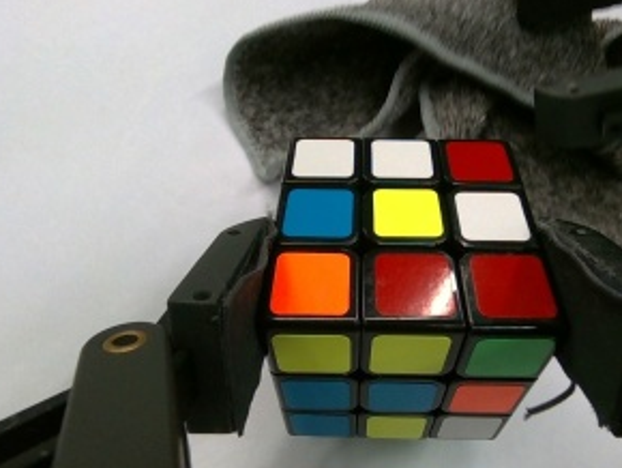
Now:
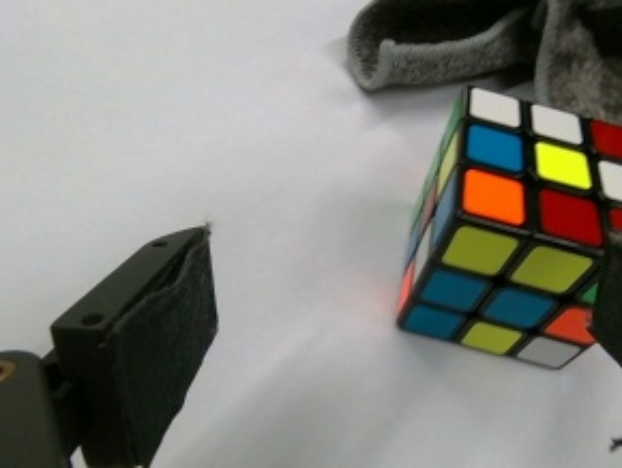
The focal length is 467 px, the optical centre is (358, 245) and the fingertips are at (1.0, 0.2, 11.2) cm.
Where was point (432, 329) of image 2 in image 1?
[327, 430]
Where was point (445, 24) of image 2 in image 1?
[340, 63]
